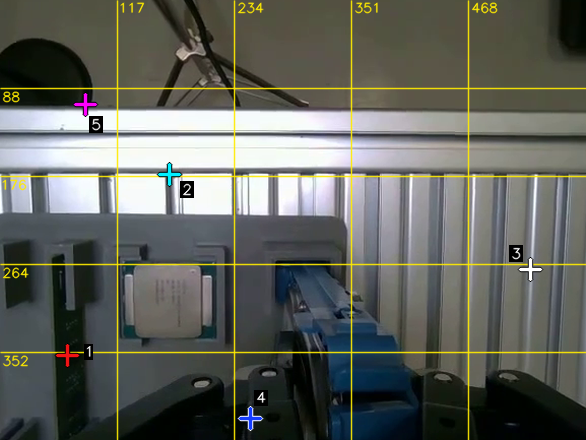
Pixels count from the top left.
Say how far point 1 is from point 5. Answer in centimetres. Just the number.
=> 95.7
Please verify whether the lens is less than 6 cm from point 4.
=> No
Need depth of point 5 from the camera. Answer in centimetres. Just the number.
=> 101.3
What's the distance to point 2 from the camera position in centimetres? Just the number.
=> 24.3
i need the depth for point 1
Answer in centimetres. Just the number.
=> 22.4
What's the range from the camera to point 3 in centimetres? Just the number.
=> 25.4
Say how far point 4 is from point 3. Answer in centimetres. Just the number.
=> 23.3
